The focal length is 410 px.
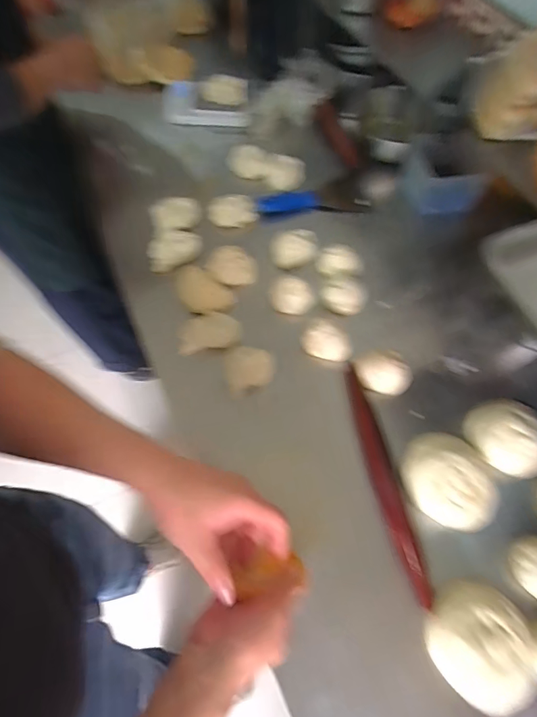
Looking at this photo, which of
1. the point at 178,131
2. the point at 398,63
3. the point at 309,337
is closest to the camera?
the point at 309,337

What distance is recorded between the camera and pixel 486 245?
482 mm

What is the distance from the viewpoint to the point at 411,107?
2.921 feet

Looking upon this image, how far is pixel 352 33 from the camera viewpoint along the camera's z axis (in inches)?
30.39

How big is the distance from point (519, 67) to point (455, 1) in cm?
34.6

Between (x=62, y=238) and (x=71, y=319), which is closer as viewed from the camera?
(x=62, y=238)

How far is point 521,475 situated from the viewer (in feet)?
1.940

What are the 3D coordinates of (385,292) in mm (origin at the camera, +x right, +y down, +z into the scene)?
(226, -128, 778)

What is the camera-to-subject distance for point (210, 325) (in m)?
0.692

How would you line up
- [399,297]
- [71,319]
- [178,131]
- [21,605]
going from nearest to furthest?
[21,605] → [399,297] → [178,131] → [71,319]

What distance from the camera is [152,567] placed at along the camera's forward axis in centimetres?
126.8

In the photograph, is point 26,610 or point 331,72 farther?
point 331,72

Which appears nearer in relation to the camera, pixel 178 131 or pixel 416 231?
pixel 416 231

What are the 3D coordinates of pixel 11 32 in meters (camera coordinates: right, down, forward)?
(-0.498, -0.633, 0.768)

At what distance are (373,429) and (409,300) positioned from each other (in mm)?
251

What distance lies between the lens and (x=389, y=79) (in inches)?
33.78

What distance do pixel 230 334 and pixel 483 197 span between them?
0.578 m

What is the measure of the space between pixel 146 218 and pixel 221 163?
0.235m

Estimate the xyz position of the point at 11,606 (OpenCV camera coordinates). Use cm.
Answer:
(-24.1, 23.2, 39.7)

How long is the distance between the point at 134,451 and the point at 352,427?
0.381 m

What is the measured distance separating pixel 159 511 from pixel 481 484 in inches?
16.88

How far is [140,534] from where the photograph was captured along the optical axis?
52.10 inches

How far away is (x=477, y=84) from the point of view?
0.592 metres
